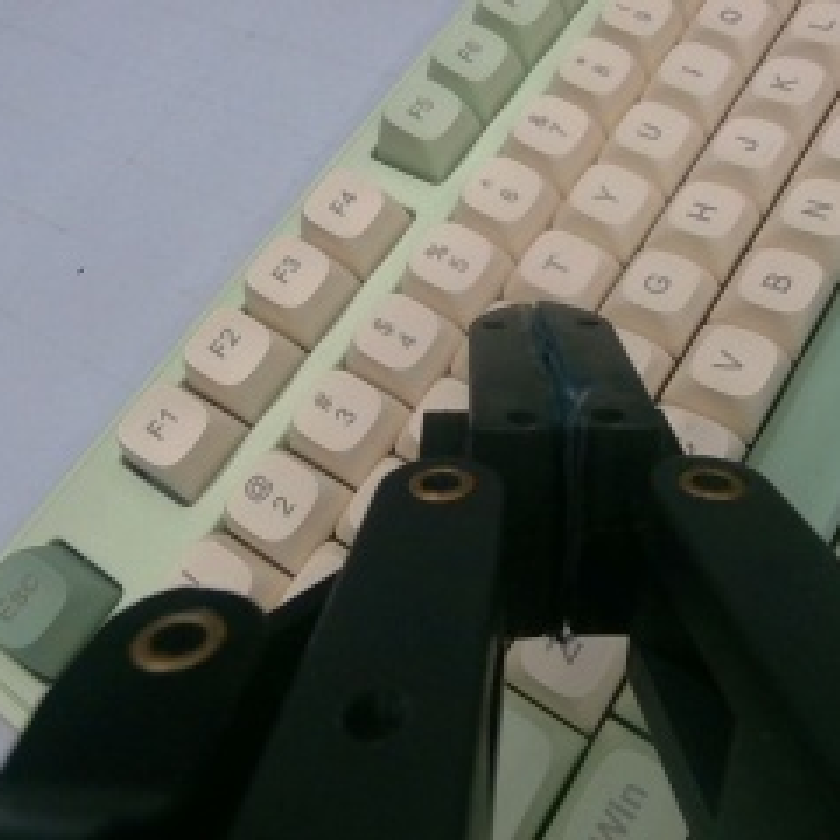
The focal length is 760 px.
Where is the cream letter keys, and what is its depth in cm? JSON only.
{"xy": [663, 264], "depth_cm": 14.4}
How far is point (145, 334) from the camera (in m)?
0.202
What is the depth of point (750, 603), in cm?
6.2
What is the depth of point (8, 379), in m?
0.205
